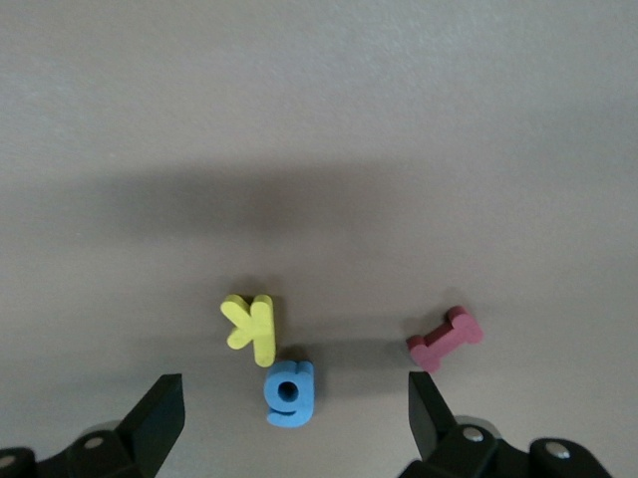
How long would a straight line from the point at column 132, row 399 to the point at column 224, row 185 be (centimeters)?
That's roughly 12.2 cm.
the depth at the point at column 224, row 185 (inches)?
Somewhere near 6.3 in.
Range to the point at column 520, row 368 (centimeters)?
Approximately 18.2 cm.
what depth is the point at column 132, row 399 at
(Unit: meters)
Estimated at 0.193 m.
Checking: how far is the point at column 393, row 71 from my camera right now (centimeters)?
I'd say 14.7 cm.
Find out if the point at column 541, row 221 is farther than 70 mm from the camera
Yes.
